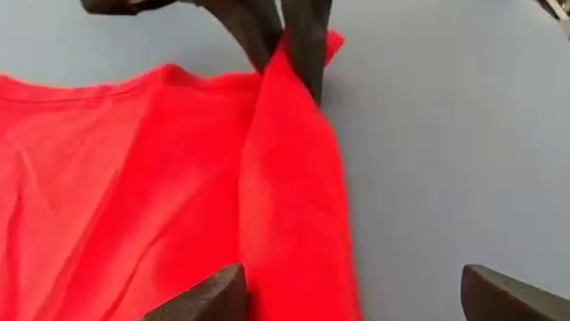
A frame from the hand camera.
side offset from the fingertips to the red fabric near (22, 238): Left 5 inches.
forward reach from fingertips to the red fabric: 3 inches.
